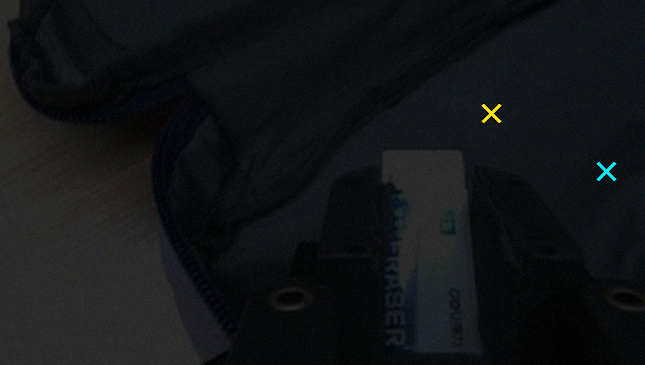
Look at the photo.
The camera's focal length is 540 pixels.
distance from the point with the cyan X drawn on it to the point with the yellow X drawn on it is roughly four centimetres
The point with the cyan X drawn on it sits fifteen centimetres from the camera.
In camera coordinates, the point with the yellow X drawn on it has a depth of seventeen centimetres.
